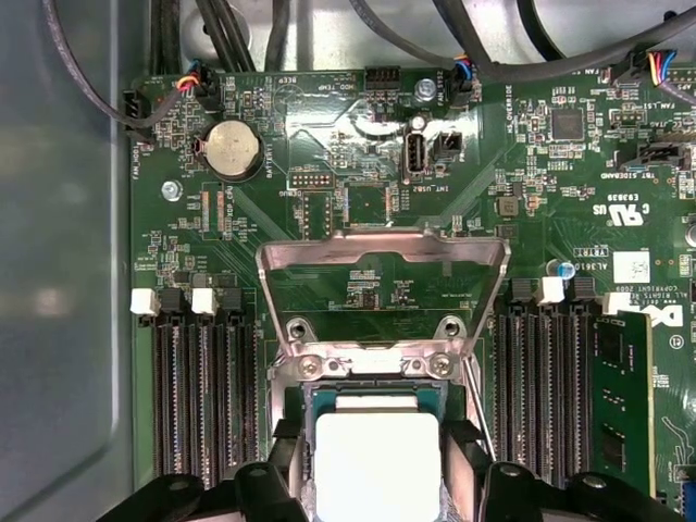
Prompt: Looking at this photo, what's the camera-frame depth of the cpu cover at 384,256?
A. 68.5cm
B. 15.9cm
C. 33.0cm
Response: B. 15.9cm

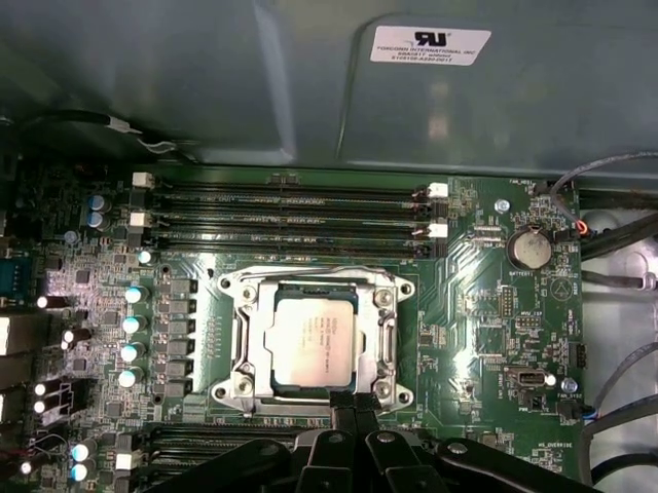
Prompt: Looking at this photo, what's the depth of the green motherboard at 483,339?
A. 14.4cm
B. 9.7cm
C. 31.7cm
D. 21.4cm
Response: D. 21.4cm

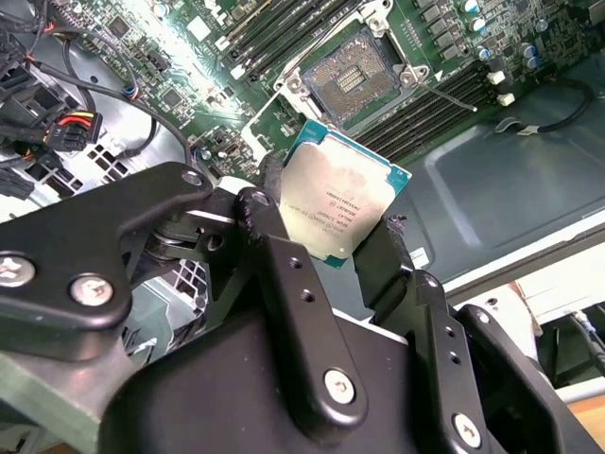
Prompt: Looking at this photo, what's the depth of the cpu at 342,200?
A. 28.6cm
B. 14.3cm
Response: B. 14.3cm

